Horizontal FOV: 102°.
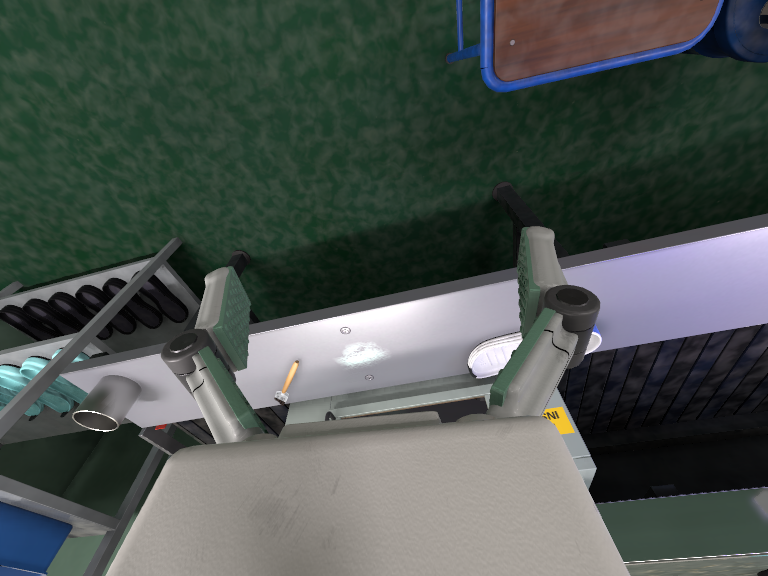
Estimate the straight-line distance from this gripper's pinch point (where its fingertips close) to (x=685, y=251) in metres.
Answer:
0.601

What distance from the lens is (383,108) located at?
1040mm

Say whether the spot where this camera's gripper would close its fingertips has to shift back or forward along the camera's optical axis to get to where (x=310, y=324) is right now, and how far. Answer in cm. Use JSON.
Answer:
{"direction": "forward", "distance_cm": 44.1}

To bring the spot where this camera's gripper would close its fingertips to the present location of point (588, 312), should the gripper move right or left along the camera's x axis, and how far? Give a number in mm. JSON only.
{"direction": "right", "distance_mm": 66}

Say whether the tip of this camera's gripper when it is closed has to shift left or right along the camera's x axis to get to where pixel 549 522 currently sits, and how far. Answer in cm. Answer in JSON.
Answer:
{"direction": "right", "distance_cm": 2.7}

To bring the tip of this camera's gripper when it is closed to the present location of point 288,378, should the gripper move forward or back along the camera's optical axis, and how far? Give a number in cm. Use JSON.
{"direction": "forward", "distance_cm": 52.7}

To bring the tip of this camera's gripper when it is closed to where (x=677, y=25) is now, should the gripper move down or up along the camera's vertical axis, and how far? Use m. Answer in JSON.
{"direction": "up", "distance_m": 0.462}

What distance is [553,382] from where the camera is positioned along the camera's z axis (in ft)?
0.284

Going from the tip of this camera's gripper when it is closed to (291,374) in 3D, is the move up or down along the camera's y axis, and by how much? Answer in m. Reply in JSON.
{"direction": "down", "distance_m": 0.196}

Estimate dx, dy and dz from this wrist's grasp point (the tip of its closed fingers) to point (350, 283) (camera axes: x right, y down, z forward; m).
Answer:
(-0.157, -0.011, 1.347)

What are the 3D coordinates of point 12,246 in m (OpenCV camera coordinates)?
(-1.601, -0.179, 1.352)

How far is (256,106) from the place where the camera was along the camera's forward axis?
1031mm

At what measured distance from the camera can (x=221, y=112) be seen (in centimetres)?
104.1

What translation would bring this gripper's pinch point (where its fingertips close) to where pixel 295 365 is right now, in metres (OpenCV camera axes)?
(-0.181, 0.172, 0.498)

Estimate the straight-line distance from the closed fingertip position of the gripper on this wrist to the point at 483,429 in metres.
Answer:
0.109

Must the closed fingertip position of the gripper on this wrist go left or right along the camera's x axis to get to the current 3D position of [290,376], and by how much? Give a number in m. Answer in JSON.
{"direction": "left", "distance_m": 0.199}

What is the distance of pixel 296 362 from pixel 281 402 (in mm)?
171

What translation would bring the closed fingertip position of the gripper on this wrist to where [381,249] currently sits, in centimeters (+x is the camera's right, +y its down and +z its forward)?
(-0.7, -16.0, 122.8)
